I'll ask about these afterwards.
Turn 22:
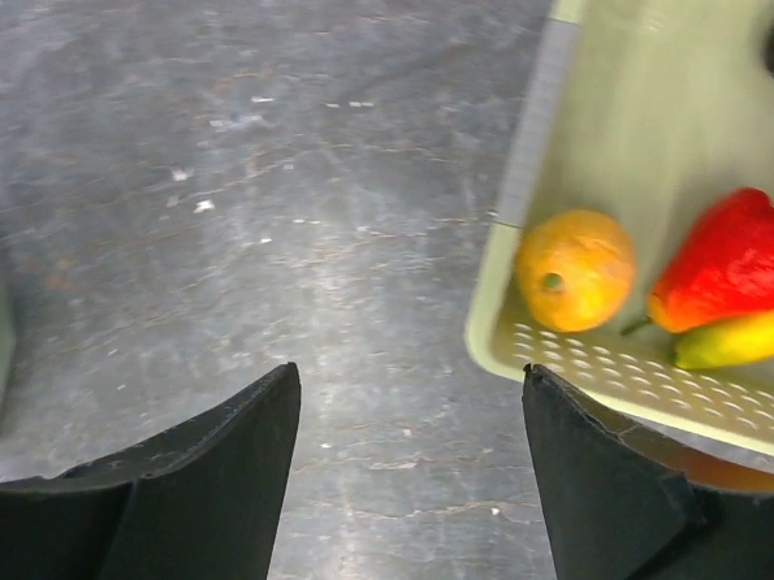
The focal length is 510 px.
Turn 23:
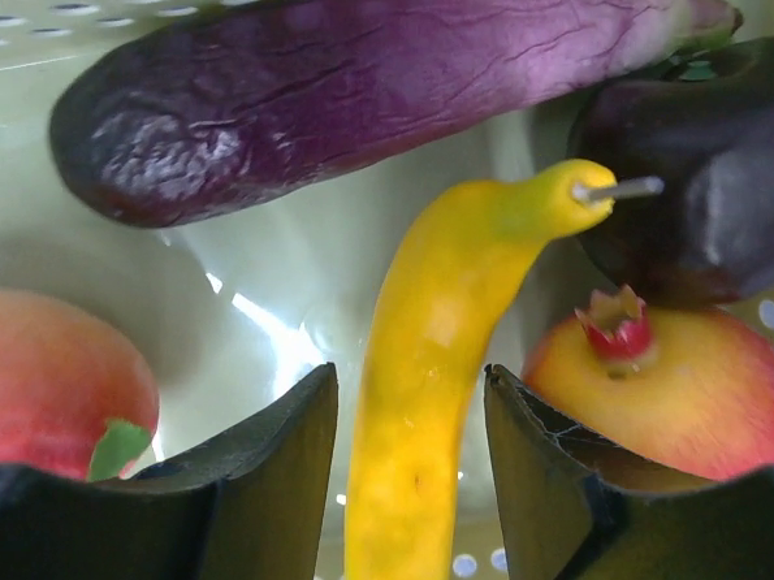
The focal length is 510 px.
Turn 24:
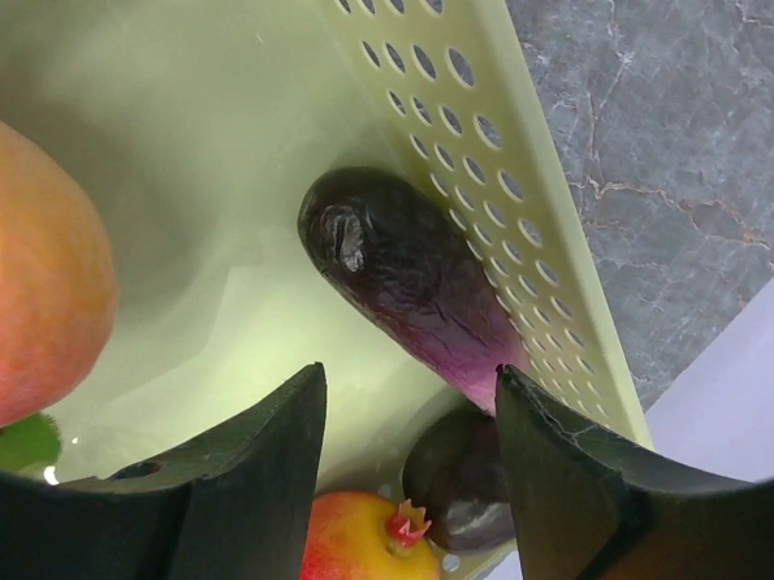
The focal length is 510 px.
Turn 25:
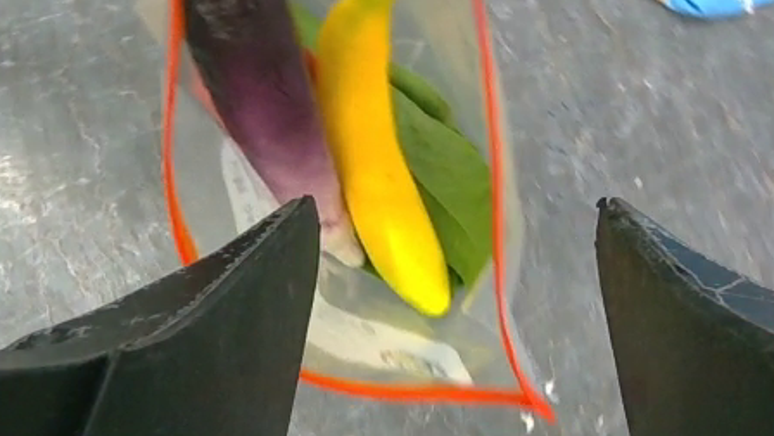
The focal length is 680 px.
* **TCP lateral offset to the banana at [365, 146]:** 1.8 inches to the left
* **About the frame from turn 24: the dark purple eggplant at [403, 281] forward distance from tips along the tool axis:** 0.9 inches
